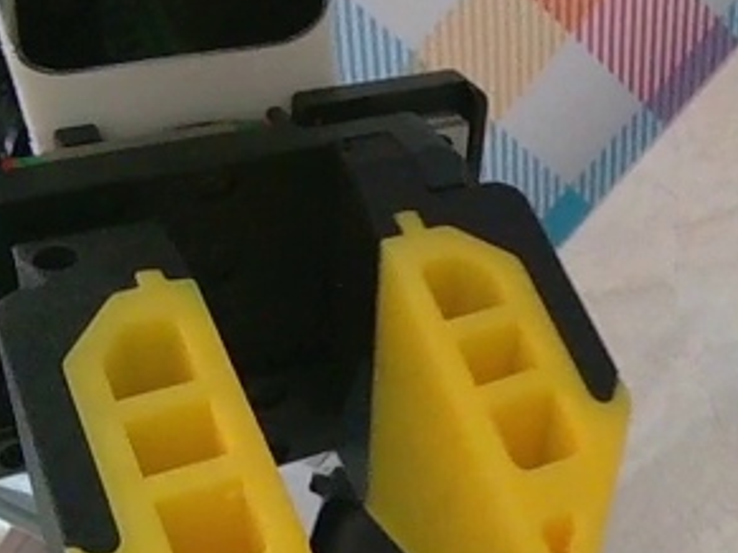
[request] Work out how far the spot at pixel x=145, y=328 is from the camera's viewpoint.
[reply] It's about 13.0 cm away.
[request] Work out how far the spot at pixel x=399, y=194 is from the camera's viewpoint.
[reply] Approximately 15.2 cm.
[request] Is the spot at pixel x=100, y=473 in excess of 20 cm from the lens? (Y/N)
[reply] N
